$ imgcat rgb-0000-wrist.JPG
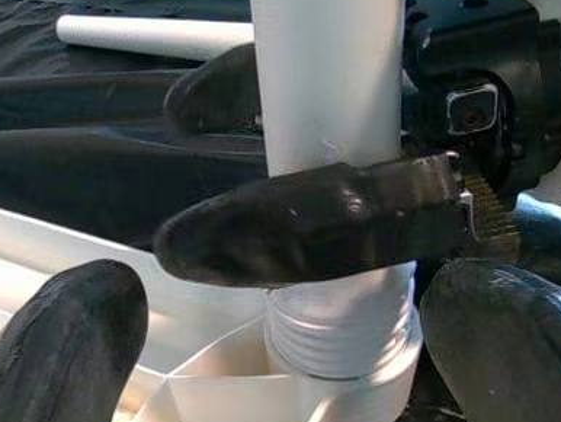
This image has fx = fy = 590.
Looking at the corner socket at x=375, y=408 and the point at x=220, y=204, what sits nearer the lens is the point at x=220, y=204.
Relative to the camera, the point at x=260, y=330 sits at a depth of 21 cm.
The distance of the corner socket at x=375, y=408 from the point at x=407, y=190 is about 10 cm.
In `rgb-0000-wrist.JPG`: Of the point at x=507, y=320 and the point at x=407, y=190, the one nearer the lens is the point at x=507, y=320.
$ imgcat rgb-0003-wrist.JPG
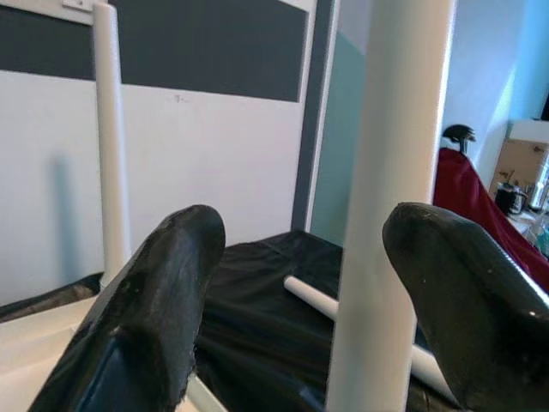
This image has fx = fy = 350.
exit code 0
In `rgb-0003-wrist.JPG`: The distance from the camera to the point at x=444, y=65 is 12 cm.
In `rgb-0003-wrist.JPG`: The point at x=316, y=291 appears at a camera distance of 67 cm.
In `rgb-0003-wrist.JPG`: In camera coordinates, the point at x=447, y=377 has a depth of 7 cm.
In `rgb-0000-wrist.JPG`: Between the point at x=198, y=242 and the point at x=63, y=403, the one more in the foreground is the point at x=63, y=403.
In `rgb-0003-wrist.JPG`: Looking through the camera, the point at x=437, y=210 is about 8 cm away.
